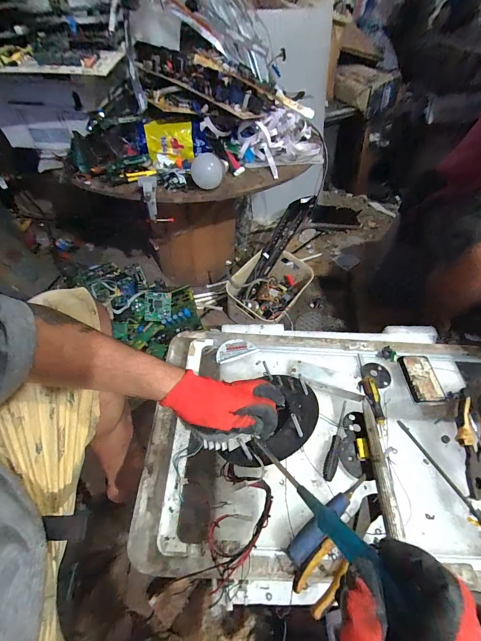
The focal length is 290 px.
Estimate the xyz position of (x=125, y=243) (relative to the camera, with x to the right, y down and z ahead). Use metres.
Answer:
(-0.546, -0.359, 1.415)

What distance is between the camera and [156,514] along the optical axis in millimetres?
411

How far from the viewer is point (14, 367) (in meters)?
0.33

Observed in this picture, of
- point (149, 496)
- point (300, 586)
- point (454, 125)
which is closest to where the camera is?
point (300, 586)

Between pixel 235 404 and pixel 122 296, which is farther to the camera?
pixel 122 296

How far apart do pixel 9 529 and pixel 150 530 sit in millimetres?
185

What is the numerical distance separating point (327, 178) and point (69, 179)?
1.47 m

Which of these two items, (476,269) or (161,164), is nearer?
(476,269)

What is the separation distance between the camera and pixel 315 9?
1227mm

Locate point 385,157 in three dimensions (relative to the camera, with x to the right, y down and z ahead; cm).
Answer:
(77.5, -86.7, 161.4)

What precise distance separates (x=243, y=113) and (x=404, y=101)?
1235 mm

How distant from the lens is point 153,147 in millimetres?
665

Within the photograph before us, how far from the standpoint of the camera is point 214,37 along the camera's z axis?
0.68 metres

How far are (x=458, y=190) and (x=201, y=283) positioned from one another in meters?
0.83

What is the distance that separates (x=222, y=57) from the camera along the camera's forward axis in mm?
729

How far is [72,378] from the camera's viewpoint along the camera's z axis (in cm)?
35.4

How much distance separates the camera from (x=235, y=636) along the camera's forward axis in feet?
1.73

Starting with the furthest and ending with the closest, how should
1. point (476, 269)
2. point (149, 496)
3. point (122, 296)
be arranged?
point (122, 296) > point (476, 269) > point (149, 496)

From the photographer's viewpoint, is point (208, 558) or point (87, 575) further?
point (87, 575)

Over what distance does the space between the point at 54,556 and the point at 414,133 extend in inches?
79.47

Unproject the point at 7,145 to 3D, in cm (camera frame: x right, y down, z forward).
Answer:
(-56.9, -42.3, 74.1)

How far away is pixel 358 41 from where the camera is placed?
1270 millimetres

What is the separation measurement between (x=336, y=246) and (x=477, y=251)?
2.654 ft
